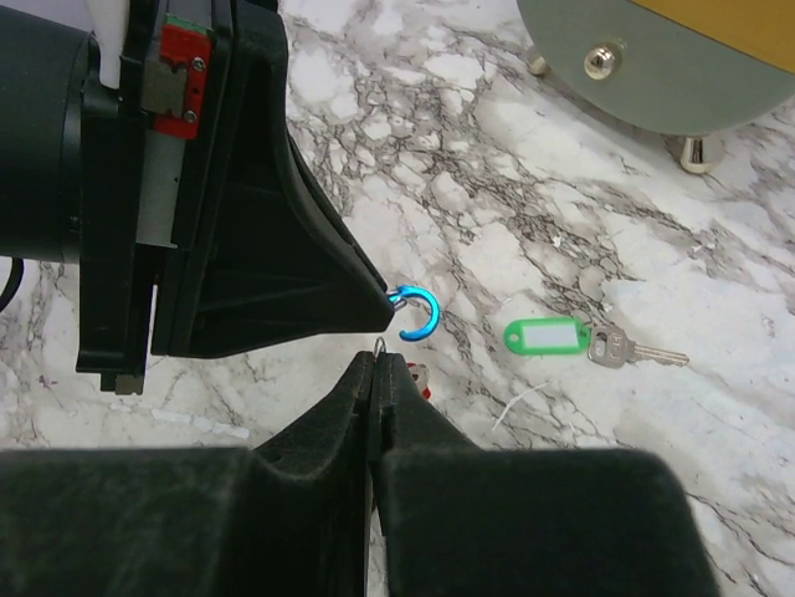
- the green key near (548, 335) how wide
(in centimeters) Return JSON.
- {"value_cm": 2.2}
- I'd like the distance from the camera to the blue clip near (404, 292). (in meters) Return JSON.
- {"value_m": 0.201}
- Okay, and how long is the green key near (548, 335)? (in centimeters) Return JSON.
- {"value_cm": 4.9}
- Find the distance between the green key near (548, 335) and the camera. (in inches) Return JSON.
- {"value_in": 11.2}
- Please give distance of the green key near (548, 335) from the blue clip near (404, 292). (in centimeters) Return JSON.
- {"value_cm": 12.0}
